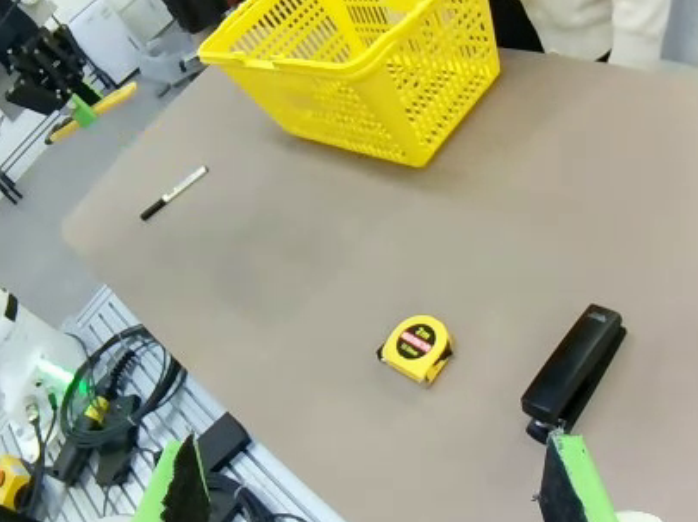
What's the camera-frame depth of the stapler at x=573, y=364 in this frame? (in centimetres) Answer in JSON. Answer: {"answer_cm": 46.4}
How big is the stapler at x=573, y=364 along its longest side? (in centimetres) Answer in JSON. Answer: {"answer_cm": 12.1}
